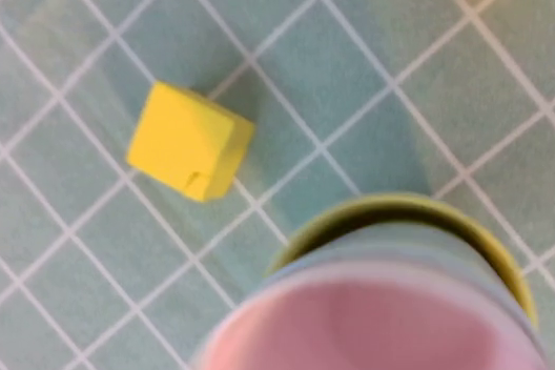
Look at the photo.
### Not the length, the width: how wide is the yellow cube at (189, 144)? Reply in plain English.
In reality, the yellow cube at (189, 144) is 4.9 centimetres wide.

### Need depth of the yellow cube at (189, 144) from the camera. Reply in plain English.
Seen from the camera, the yellow cube at (189, 144) lies at a depth of 27.2 centimetres.

